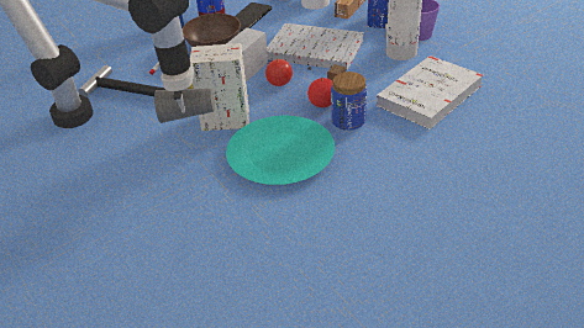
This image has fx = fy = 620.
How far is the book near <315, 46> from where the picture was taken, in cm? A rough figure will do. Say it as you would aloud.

One hundred fifty-seven centimetres

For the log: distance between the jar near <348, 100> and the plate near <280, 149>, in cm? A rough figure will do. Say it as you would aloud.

Seventeen centimetres

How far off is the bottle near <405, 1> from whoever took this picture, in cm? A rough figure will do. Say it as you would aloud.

One hundred forty-four centimetres

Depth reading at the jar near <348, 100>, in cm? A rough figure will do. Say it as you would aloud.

One hundred twenty-eight centimetres

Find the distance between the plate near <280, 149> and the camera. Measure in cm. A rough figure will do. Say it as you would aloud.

One hundred thirty centimetres

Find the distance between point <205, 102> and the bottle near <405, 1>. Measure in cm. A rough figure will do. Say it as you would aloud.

Fifty-six centimetres

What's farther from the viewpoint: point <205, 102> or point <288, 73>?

Point <288, 73>

